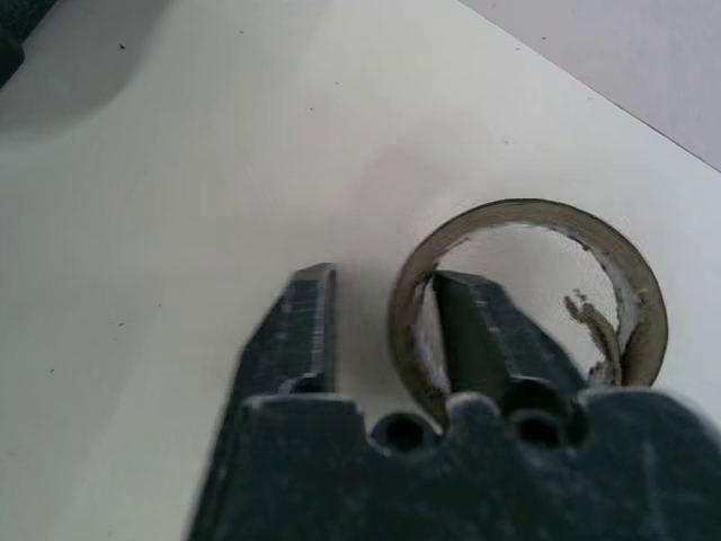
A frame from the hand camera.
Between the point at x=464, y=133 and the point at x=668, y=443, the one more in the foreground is the point at x=668, y=443.
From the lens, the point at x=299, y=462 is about 54 millimeters away.
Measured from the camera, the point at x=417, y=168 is 121 millimeters away.
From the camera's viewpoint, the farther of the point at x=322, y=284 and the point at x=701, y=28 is the point at x=701, y=28.
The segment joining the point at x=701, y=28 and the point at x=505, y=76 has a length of 86 millimeters.
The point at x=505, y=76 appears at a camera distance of 135 millimeters.
